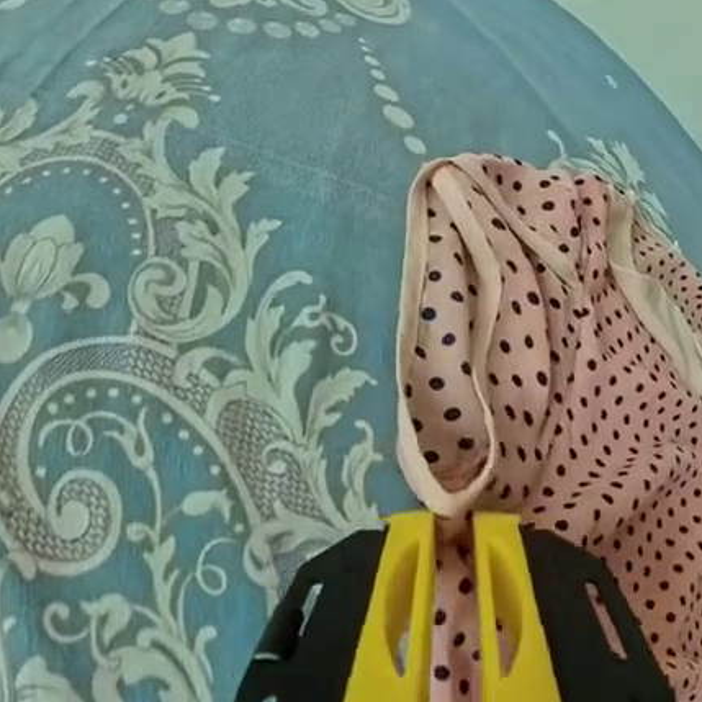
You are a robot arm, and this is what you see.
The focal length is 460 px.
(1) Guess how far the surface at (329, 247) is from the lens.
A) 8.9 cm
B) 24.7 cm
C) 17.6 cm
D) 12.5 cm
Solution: B
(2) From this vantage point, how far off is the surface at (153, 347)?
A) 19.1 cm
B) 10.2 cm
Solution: A
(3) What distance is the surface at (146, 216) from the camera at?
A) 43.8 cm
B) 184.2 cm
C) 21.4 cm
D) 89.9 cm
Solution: C
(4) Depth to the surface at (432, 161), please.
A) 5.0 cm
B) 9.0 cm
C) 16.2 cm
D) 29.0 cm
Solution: D
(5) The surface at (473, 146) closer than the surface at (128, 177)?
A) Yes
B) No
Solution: B
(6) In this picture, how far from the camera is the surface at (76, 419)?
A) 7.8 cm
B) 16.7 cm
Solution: B
